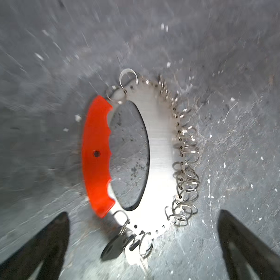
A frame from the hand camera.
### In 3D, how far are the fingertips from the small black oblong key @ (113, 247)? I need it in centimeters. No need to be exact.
9

